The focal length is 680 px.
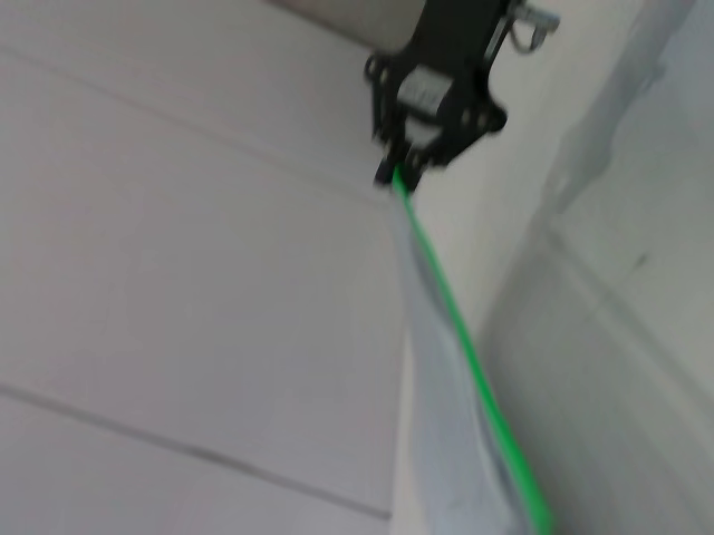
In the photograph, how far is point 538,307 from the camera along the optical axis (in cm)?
42.3

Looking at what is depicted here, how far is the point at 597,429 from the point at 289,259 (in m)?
0.40

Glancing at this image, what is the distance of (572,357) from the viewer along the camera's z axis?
1.190ft

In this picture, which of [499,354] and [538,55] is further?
[538,55]

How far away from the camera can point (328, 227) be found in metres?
0.72

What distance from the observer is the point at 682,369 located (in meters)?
0.28

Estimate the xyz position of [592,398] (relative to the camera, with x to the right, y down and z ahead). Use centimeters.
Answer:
(11.8, 6.2, 33.1)

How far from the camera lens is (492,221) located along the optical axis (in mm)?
561

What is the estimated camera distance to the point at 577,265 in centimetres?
39.5

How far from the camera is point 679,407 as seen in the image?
0.27m

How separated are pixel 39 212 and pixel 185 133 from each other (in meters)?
0.18

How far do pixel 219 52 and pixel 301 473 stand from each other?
1.686 ft

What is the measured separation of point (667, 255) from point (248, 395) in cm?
35.5

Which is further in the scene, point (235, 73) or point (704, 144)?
point (235, 73)

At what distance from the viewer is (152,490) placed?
0.49 m

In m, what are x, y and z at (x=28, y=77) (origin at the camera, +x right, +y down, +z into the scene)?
(-0.312, -0.188, 0.667)

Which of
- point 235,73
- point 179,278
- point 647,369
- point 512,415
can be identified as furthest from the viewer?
point 235,73

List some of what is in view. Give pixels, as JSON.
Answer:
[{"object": "green strip", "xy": [483, 386]}]
